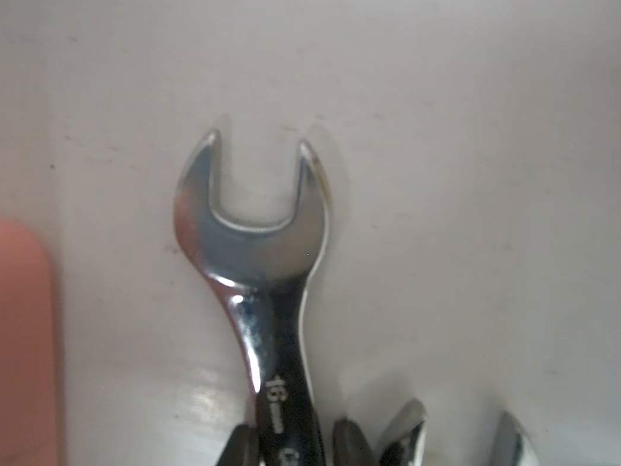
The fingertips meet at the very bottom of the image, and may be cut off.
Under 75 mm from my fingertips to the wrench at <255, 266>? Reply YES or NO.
YES
